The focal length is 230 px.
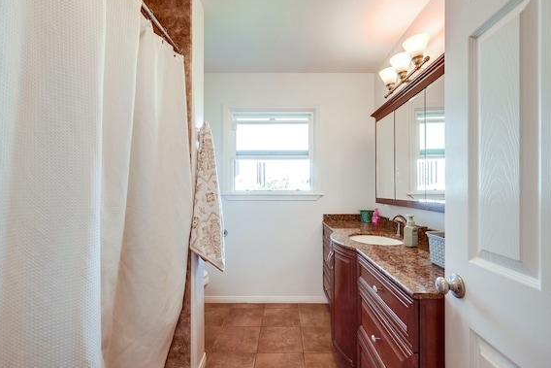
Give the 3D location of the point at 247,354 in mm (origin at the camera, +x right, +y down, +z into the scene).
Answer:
(-195, 1235, 1627)

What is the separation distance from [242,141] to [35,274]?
2.02 meters

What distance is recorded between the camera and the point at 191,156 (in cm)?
145

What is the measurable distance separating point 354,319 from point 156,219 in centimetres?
126

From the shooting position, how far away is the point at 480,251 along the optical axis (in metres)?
0.57

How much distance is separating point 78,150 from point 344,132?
2.22 meters

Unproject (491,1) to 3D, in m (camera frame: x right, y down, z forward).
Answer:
(0.52, -0.44, 0.54)

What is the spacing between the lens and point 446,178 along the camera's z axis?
69cm

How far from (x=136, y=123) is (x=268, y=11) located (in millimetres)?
1190

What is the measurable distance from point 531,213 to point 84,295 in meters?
1.13

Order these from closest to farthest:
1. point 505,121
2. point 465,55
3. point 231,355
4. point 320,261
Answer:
1. point 505,121
2. point 465,55
3. point 231,355
4. point 320,261

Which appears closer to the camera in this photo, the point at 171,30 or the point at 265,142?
the point at 171,30

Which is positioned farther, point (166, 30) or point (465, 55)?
point (166, 30)

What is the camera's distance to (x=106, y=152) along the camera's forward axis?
928 mm

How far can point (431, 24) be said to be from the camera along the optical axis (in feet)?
4.76

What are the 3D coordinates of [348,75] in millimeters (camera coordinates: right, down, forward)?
(786, -1153, 2415)

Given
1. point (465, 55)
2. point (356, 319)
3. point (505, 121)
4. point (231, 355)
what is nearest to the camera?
point (505, 121)

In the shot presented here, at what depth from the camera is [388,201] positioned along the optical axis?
6.47 feet

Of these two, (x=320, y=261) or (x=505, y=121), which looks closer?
(x=505, y=121)

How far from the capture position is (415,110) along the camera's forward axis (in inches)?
61.5

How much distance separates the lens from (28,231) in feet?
2.11

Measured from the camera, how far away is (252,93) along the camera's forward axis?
8.05 ft

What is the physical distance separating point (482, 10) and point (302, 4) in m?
1.26
